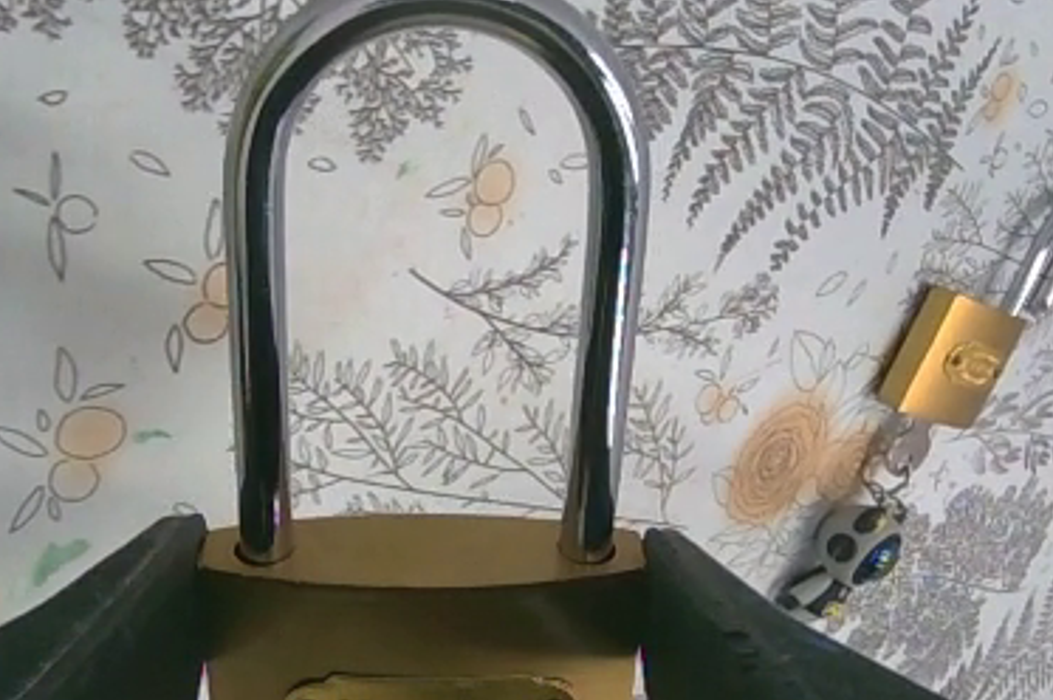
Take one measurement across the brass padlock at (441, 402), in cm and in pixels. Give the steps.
True size ~ 4.6 cm
Edges: (235, 399), (624, 405)
Size in pixels = sqrt((624 - 235)**2 + (405 - 399)**2) = 389 px
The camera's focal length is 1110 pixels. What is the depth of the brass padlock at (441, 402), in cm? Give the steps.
Distance = focal length * true size / size in pixels = 1110 * 4.6 / 389 = 13.1 cm
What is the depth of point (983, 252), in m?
0.347
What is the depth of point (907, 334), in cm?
34.3
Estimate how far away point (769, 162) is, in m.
0.272
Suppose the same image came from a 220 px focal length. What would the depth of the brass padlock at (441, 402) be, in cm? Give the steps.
Distance = focal length * true size / size in pixels = 220 * 4.6 / 389 = 2.6 cm
